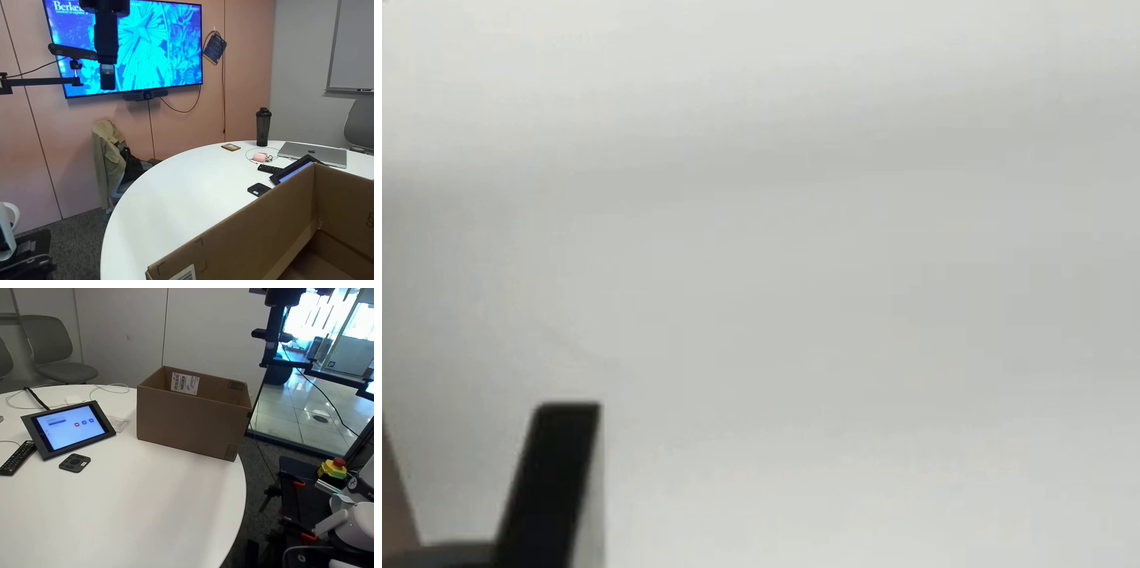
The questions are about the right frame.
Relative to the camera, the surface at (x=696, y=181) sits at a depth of 63.6 cm.
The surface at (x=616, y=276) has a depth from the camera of 64.4 cm.
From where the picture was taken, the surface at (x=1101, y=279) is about 66.1 cm away.
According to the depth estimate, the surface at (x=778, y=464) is 67.1 cm from the camera.
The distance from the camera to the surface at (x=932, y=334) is 66.1 cm.
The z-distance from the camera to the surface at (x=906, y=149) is 63.9 cm.
